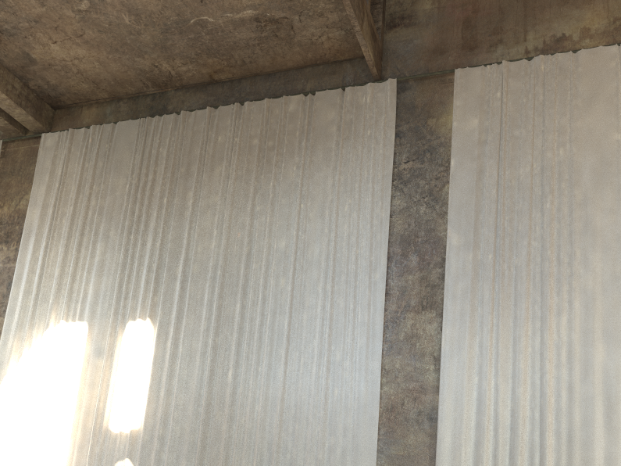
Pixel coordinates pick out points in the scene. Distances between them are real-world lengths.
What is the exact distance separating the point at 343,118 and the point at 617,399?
21.2 ft

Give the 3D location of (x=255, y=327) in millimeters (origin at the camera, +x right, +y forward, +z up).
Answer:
(-920, 11450, -1574)

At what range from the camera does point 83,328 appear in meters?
12.6

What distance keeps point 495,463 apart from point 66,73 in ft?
35.9

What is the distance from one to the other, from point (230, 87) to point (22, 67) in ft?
13.7

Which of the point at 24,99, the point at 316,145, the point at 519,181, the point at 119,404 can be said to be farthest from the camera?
the point at 24,99

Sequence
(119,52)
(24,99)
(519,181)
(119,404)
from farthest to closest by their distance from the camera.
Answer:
(24,99)
(119,52)
(119,404)
(519,181)

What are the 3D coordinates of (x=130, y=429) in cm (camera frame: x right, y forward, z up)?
(-310, 1137, -335)

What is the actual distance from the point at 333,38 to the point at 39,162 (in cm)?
668

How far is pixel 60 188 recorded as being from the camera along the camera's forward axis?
14.2m

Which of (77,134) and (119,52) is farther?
(77,134)

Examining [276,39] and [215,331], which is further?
[276,39]

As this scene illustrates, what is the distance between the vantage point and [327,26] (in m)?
12.5

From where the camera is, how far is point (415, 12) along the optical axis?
13168 millimetres

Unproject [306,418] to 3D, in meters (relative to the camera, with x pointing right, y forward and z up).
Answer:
(-0.06, 10.48, -2.89)

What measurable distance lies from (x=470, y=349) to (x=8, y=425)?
8.50m

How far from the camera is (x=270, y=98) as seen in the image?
13.3m

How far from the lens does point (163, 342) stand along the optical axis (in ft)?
39.1

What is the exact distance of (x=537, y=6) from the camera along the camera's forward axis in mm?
12354

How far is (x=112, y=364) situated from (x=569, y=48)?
367 inches

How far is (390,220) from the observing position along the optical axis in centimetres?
1161

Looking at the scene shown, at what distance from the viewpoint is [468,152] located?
37.6 feet
